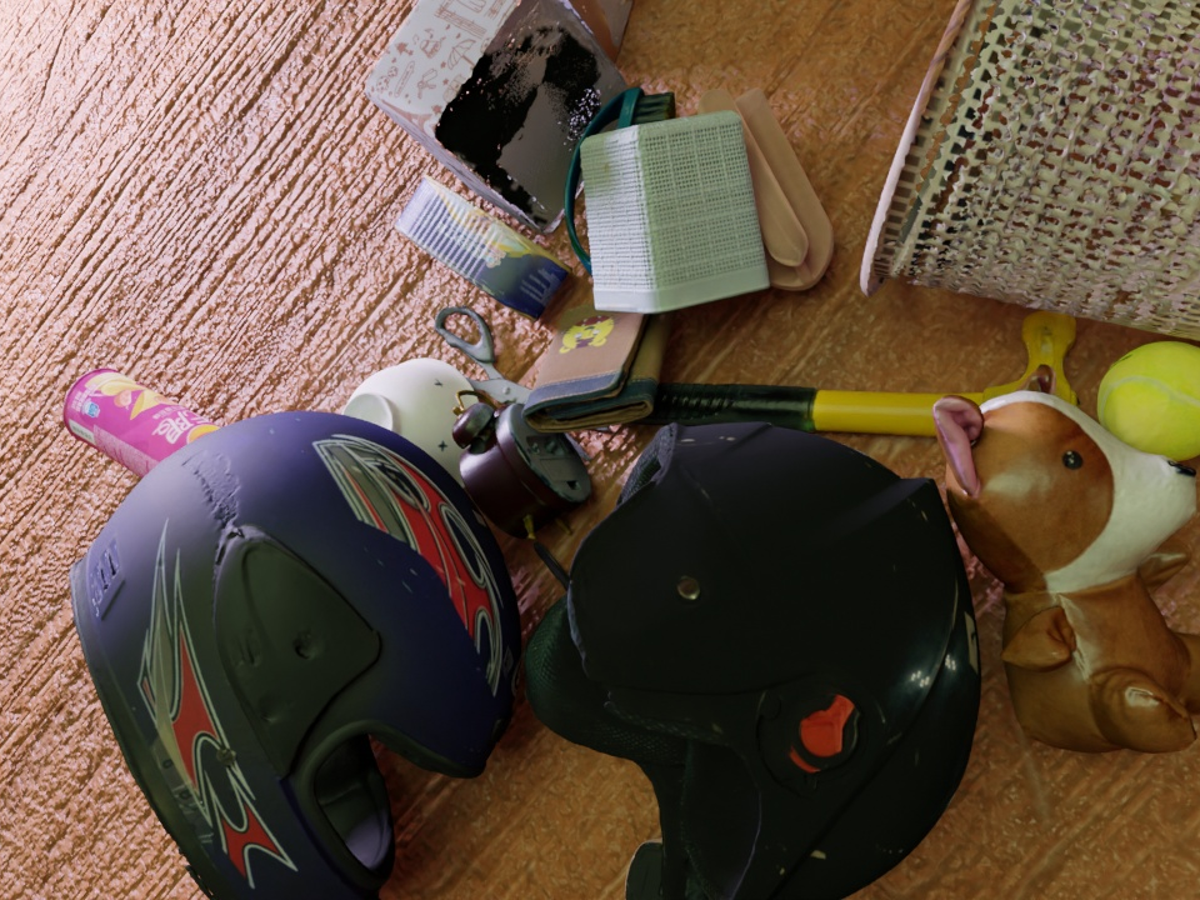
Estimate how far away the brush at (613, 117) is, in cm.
80.9
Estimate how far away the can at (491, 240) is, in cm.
84.8
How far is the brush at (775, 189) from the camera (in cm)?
75.4
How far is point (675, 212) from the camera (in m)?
0.68
